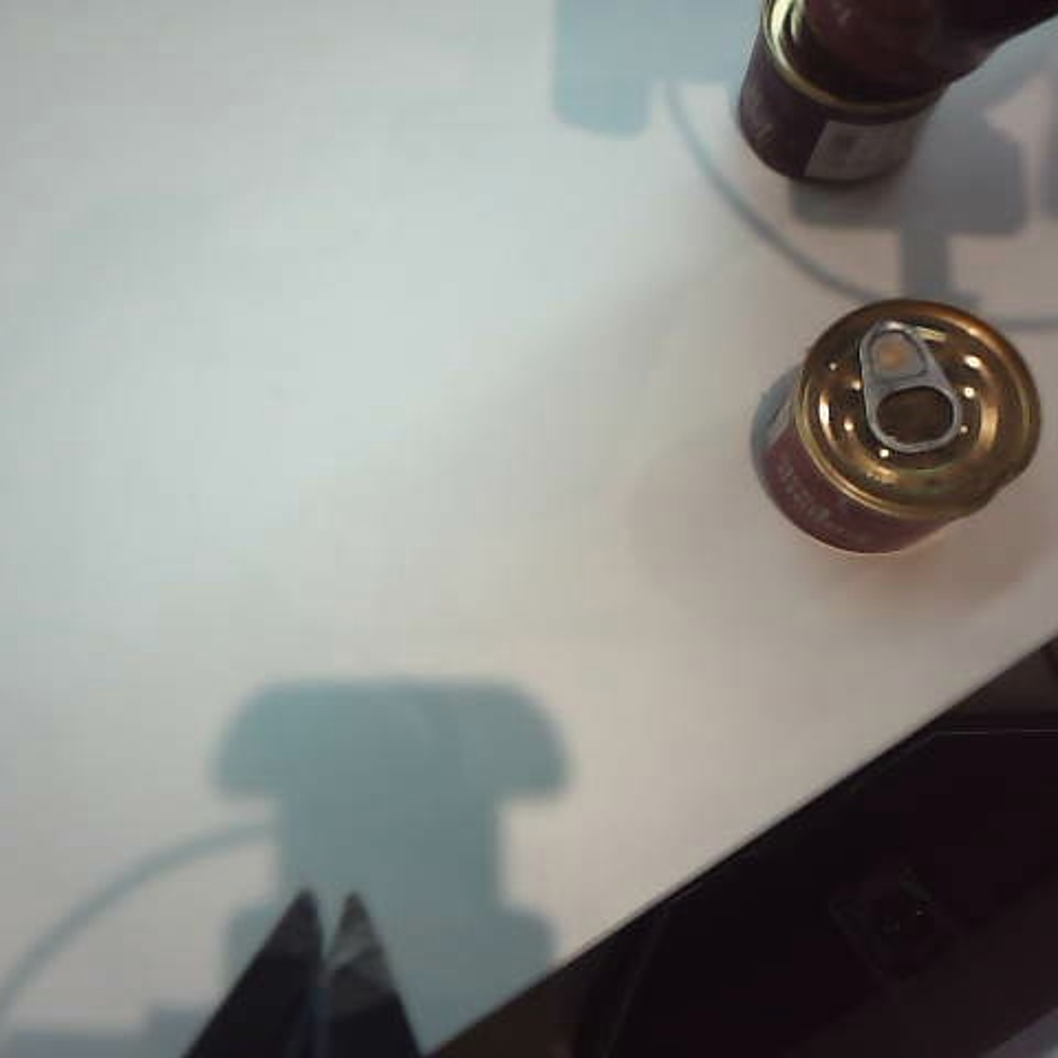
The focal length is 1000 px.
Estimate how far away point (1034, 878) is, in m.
0.75
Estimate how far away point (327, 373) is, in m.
0.29
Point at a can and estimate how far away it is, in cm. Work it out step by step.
Pixel: (907, 417)
Edges: (813, 343), (978, 509)
Apparent size = √((978 − 813)² + (509 − 343)²) = 234 px
True size ≈ 5.2 cm
Distance = focal length × true size / apparent size = 1000 × 5.2 / 234 = 22.2 cm
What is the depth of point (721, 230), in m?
0.29
